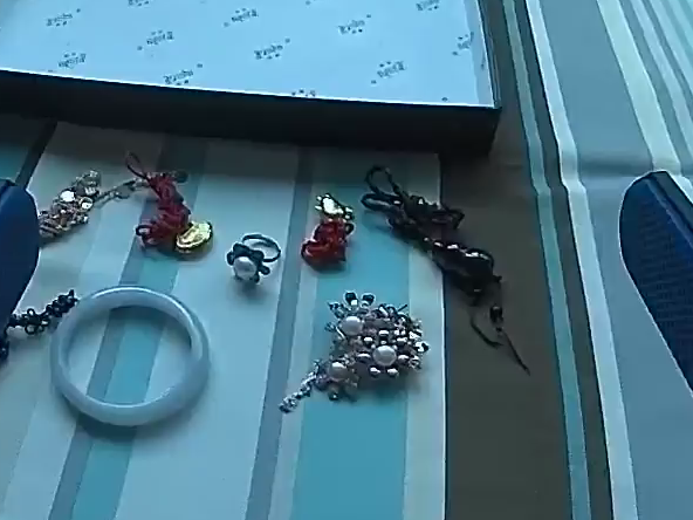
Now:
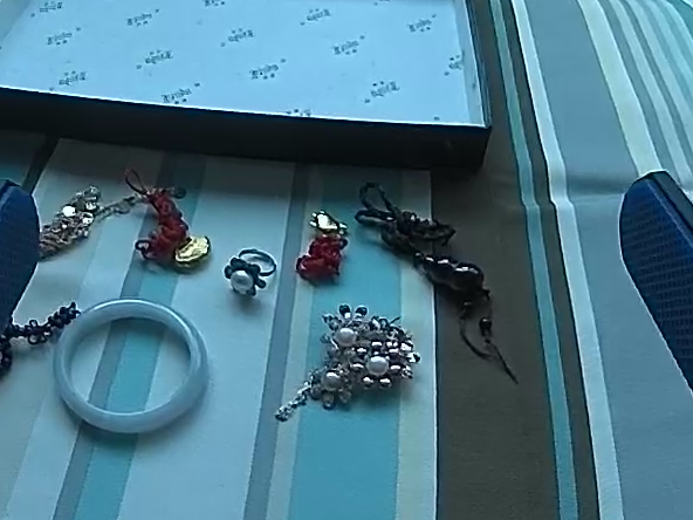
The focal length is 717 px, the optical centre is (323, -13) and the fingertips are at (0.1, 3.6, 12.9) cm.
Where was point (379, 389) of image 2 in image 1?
[387, 379]
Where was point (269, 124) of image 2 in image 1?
[274, 106]
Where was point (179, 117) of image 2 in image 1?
[181, 99]
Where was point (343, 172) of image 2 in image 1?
[349, 155]
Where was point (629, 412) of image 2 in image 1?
[640, 404]
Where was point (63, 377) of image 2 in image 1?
[61, 368]
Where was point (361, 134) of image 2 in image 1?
[367, 115]
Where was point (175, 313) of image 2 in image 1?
[176, 301]
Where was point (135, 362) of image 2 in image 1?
[134, 352]
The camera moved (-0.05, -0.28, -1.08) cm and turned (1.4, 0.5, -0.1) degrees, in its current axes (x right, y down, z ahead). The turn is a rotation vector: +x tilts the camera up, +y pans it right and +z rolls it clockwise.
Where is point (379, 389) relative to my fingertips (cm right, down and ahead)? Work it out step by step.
Same point in image 1: (387, 379)
Lens distortion: too large to triangulate
Estimated depth ≈ 27.7 cm
Right of the camera ≈ 2.4 cm
Down from the camera ≈ 17.5 cm
From the fingertips = (right, down, depth) - fingertips = (2.4, 17.5, 27.7) - (0.1, 3.6, 12.9) = (2.3, 13.9, 14.8) cm
Between the fingers? no
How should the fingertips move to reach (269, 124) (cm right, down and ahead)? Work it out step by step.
Same point in image 1: (274, 106)
Lens distortion: small
With the camera's turn undone = (274, 106) rotated by (-1.4, -0.5, 0.1) degrees = (267, 124)
Shift in x = 267 - 269 = -2 px, too small to triangulate
Estimated depth ≈ 37.8 cm
Right of the camera = (x - centre x) × depth / focal length = (269 - 323) × 37.8 / 717 = -2.8 cm
Down from the camera = (y - centre y) × depth / focal length = (124 - (-13)) × 37.8 / 717 = 7.2 cm
From the fingertips = (right, down, depth) - fingertips = (-2.8, 7.2, 37.8) - (0.1, 3.6, 12.9) = (-2.9, 3.6, 24.9) cm
Between the fingers? no
